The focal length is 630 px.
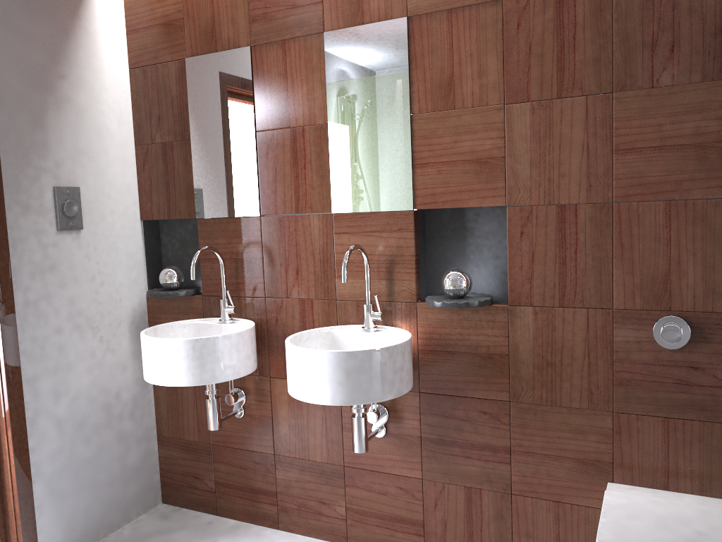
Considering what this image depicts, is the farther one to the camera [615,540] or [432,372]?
[432,372]

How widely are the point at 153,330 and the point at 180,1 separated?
1.30m

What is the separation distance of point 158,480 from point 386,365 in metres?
1.49

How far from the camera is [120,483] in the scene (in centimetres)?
260

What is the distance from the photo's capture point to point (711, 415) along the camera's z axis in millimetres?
1789

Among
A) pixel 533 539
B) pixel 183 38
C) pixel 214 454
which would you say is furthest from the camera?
pixel 214 454

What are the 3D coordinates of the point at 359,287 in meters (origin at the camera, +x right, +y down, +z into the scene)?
(-0.01, 0.06, 2.25)

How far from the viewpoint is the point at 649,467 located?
1.88 meters

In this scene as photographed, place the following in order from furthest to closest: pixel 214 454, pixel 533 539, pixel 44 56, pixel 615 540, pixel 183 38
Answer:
pixel 214 454 → pixel 183 38 → pixel 44 56 → pixel 533 539 → pixel 615 540

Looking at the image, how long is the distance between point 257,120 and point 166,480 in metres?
1.63

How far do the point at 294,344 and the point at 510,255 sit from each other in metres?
0.77

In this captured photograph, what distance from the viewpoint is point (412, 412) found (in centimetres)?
221

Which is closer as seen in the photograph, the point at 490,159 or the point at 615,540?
the point at 615,540

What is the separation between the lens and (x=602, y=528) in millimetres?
1616

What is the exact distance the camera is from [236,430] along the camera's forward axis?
8.46 ft

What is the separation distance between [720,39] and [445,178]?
849 mm

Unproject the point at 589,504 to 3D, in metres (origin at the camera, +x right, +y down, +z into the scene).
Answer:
(0.72, 0.74, 1.97)

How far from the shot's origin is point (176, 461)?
2.75m

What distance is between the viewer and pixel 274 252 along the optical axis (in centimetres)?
240

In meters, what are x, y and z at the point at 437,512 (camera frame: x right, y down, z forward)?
(0.27, 0.85, 2.21)

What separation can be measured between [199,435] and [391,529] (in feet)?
3.01

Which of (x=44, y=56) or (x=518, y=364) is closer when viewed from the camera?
(x=518, y=364)

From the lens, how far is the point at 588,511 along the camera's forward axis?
198cm
